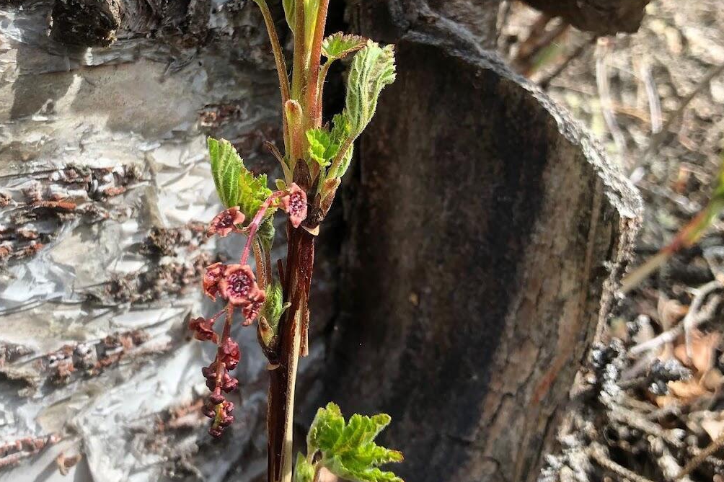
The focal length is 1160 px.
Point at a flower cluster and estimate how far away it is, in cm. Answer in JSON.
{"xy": [235, 300], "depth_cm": 19.3}
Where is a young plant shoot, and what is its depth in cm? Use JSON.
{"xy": [316, 139], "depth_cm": 20.0}
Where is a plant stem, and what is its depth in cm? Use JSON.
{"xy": [284, 448], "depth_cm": 22.8}
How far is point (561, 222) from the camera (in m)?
0.276
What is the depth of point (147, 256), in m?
0.264
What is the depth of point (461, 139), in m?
0.289
